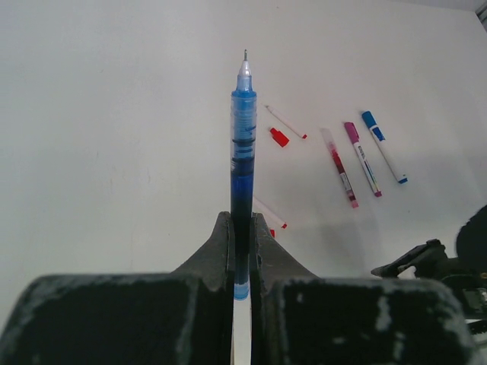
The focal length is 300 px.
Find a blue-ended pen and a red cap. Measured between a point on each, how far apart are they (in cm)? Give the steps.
Blue-ended pen: at (244, 96), depth ≈ 10.0 cm
Red cap: at (278, 136), depth ≈ 47.3 cm
Difference in the image plane ≈ 6.9 cm
Depth difference = 47.3 − 10.0 = 37.3 cm
Distance = √(difference in the image plane² + depth difference²) = √(6.9² + 37.3²) = 37.9 cm
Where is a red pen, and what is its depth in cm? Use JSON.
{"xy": [325, 132], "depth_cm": 50.8}
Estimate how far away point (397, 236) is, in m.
0.464
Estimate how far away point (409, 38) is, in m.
0.674
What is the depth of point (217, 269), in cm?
7.9
